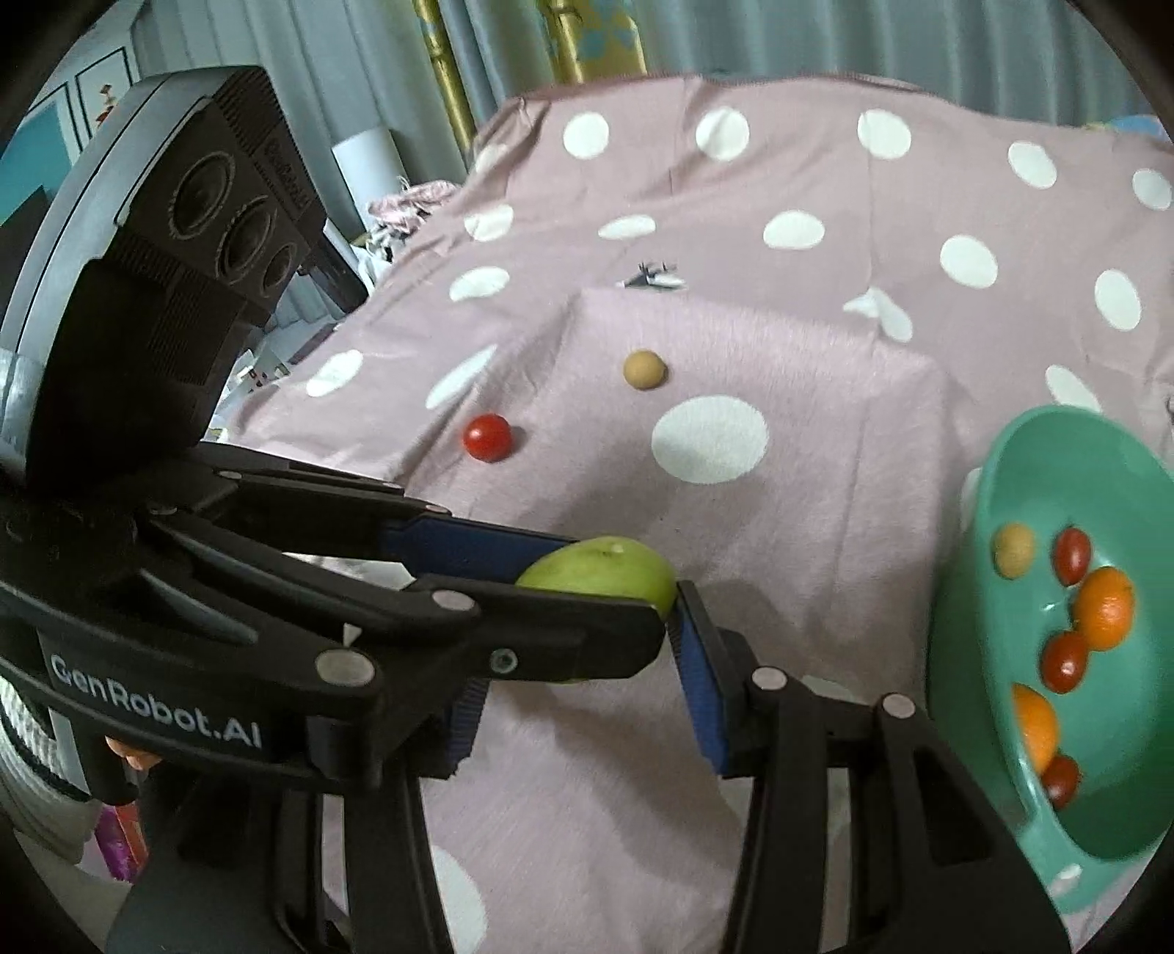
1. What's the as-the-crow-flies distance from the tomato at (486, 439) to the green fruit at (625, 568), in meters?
Close to 0.19 m.
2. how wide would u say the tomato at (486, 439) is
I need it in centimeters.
Somewhere near 3 cm.
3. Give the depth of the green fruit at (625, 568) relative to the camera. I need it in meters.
The depth is 0.10 m.
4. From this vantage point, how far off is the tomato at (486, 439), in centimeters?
Somewhere near 27 cm.
